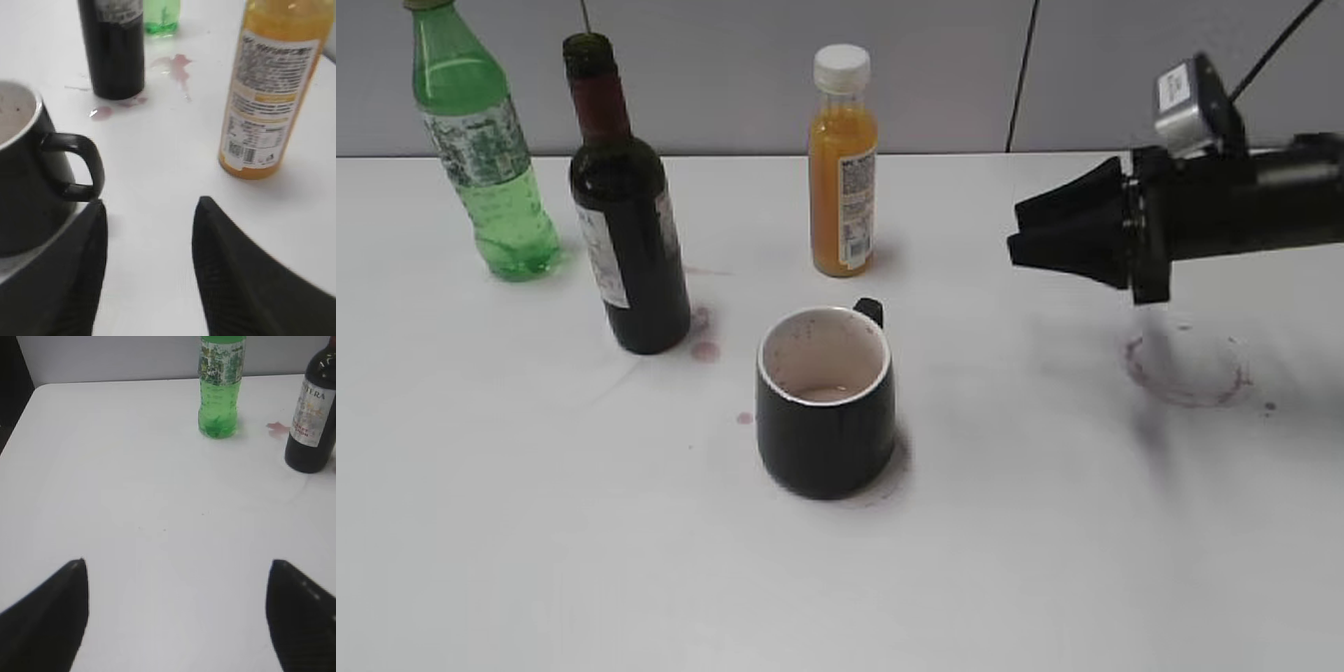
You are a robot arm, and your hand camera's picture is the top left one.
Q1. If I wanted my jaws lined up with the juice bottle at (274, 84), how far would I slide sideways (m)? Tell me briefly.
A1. Roughly 0.077 meters to the right.

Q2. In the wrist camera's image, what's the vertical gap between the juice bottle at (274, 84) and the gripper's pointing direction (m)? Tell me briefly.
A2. Target offset 0.026 meters up.

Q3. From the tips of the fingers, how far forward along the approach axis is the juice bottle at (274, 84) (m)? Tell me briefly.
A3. 0.107 meters more.

